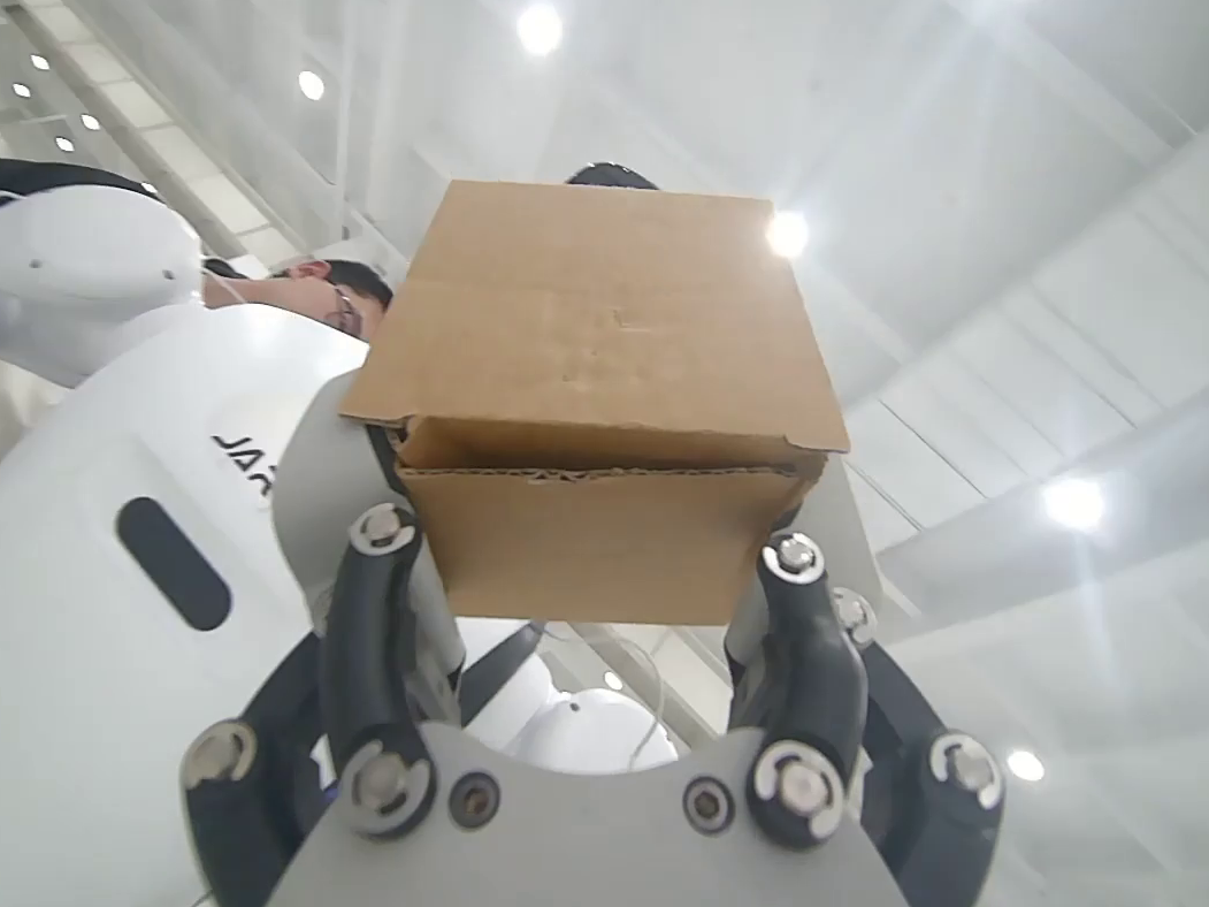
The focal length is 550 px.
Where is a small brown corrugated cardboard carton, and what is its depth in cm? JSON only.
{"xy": [601, 387], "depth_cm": 9.5}
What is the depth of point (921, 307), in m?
4.713
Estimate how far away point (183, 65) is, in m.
6.798
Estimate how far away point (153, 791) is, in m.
0.206
